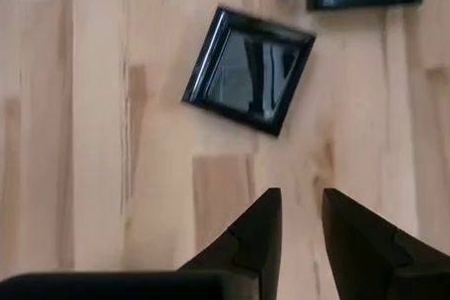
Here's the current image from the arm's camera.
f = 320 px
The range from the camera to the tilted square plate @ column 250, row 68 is 19 cm.
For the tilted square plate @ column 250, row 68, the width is 6 cm.
